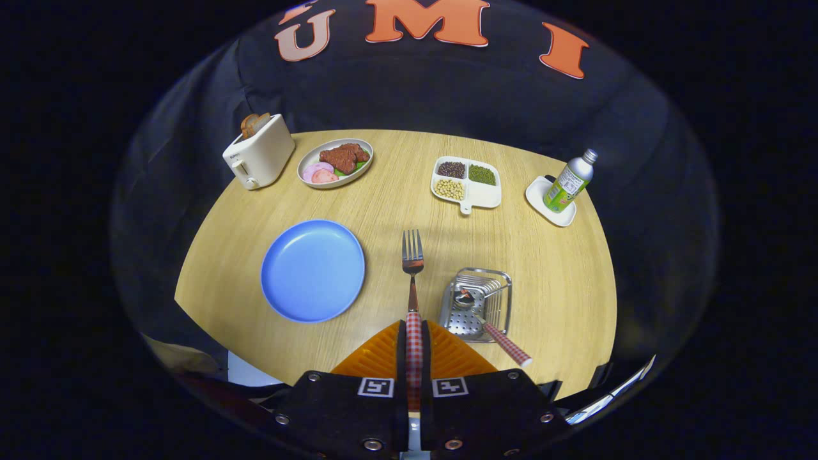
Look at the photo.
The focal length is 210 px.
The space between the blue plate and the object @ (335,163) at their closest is 9.6 cm.
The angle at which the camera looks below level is 61°.
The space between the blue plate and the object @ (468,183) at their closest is 18.1 cm.
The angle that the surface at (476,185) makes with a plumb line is 87°.
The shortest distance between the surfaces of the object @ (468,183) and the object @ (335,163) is 14.6 cm.
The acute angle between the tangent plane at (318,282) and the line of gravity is 90°.
